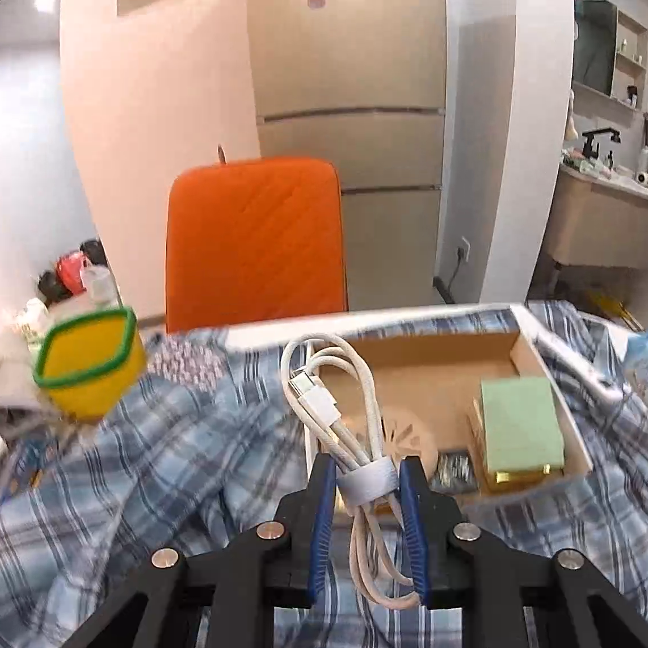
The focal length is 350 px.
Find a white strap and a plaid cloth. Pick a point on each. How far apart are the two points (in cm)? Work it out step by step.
White strap: at (360, 487), depth: about 12.1 cm
Plaid cloth: at (196, 456), depth: about 27.9 cm
Difference across the image: about 15.1 cm
Depth difference = 27.9 - 12.1 = 15.8 cm
Total distance = sqrt(difference across the image^2 + depth difference^2) = sqrt(15.1^2 + 15.8^2) = 21.9 cm
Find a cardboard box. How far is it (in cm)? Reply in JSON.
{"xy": [432, 377], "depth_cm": 37.2}
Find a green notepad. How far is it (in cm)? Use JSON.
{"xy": [524, 438], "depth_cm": 28.0}
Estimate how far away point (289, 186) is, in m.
0.498
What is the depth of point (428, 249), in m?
1.079
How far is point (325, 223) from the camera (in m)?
0.514
